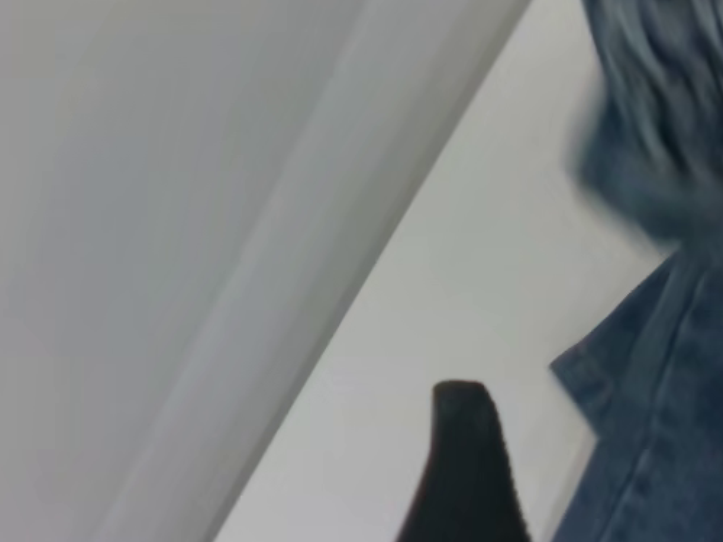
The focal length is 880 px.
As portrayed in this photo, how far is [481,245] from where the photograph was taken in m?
0.43

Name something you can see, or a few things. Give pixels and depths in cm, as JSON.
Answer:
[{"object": "pants", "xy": [696, 445], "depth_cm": 36.6}]

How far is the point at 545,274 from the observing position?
16.17 inches

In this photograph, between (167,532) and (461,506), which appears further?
(167,532)

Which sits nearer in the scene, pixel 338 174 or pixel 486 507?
pixel 486 507

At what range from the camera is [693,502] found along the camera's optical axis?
0.36 meters

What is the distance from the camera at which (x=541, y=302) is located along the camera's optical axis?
1.346 ft

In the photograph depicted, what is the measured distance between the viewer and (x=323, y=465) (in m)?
0.47

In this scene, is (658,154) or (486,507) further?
(658,154)

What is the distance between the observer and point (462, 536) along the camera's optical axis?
0.09 m

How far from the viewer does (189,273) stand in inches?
18.55

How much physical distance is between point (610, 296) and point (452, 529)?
1.049 feet

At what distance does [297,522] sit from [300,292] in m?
0.12

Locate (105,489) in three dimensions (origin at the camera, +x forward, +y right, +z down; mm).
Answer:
(510, -146, 125)

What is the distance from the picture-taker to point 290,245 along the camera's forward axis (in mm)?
481

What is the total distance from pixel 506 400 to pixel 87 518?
0.845 ft

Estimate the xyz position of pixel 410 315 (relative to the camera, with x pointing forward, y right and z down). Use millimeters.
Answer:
(450, 25, 22)

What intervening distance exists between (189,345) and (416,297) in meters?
0.13
